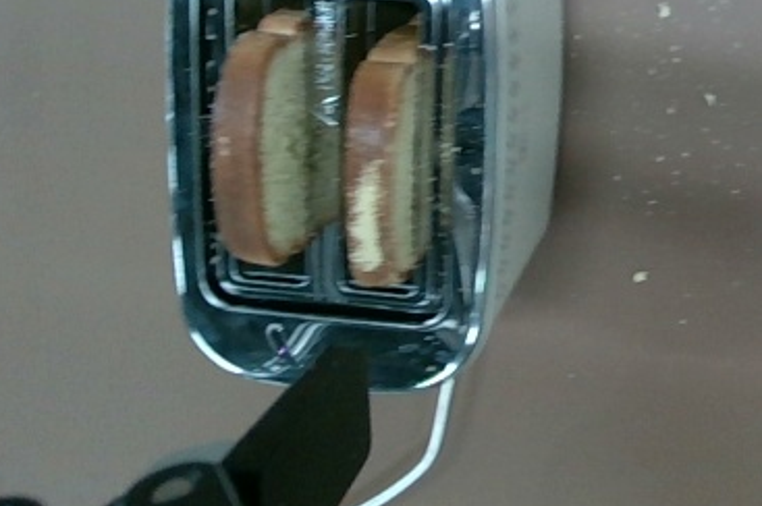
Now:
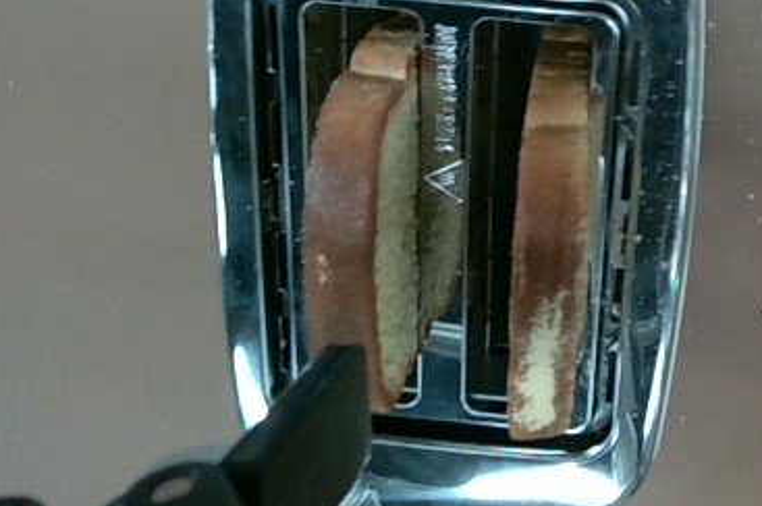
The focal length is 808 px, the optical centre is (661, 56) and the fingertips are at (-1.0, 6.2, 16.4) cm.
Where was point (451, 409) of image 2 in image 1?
[331, 289]
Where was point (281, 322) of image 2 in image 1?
[211, 225]
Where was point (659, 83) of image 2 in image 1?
[464, 39]
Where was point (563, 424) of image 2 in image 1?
[391, 269]
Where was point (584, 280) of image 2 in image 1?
[394, 156]
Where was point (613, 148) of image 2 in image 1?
[440, 87]
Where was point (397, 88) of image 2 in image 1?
[284, 38]
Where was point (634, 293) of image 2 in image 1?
[455, 191]
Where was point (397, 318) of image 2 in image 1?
[282, 199]
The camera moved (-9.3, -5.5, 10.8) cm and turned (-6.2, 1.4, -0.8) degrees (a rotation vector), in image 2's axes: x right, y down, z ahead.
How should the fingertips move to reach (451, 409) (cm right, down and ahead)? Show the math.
Match in image 1: (331, 289)
Lens distortion: small
With the camera's turn undone = (331, 289) rotated by (6.2, -1.4, 0.8) degrees = (314, 194)
Parallax in y = 194 − 409 = -215 px
Pixels from centre = 194 − 56 = 138 px
Depth = (focal length × move down − pixels from centre × move ahead) / parallax = (808 × (-5.5) − 138 × 10.8) / (-215) = (-4444 − 1490.4) / (-215) = -5934.4 / (-215) = 27.6 cm
Right of the camera = (x − centre x) × depth / focal length = (451 − 661) × 27.6 / 808 = -7.2 cm
Down from the camera = (y − centre y) × depth / focal length = (409 − 56) × 27.6 / 808 = 12.1 cm
Offset = (right, down, depth) − fingertips = (-7.2, 12.1, 27.6) − (-1.0, 6.2, 16.4) = (-6.2, 5.9, 11.2) cm
Between the fingers? no
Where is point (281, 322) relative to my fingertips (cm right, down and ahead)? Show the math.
Match in image 1: (211, 225)
Lens distortion: small
With the camera's turn undone = (211, 225) rotated by (6.2, -1.4, 0.8) degrees = (191, 131)
Parallax in y = 131 − 322 = -191 px
Pixels from centre = 131 − 56 = 75 px
Depth = (focal length × move down − pixels from centre × move ahead) / parallax = (808 × (-5.5) − 75 × 10.8) / (-191) = (-4444 − 810) / (-191) = -5254 / (-191) = 27.5 cm
Right of the camera ≈ -13.1 cm
Down from the camera ≈ 9.1 cm
Offset = (right, down, depth) − fingertips = (-13.1, 9.1, 27.5) − (-1.0, 6.2, 16.4) = (-12.1, 2.9, 11.1) cm
Between the fingers? no
